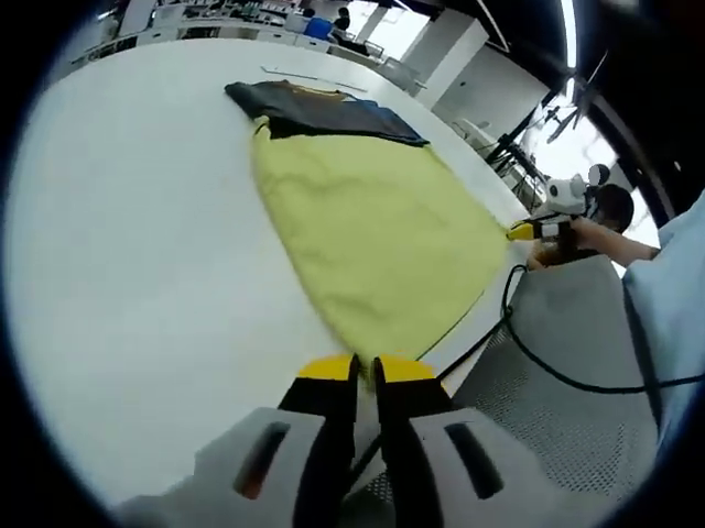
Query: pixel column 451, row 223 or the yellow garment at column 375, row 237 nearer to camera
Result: The yellow garment at column 375, row 237.
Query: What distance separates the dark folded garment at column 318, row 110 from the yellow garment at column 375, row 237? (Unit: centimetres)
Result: Approximately 21.8 centimetres.
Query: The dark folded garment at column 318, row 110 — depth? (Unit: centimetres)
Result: Approximately 27.1 centimetres.
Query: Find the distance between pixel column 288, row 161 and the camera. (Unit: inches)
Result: Approximately 7.4 inches.
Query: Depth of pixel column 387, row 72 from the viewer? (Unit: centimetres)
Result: Approximately 218.9 centimetres.
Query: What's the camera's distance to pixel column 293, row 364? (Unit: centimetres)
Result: Approximately 11.0 centimetres.
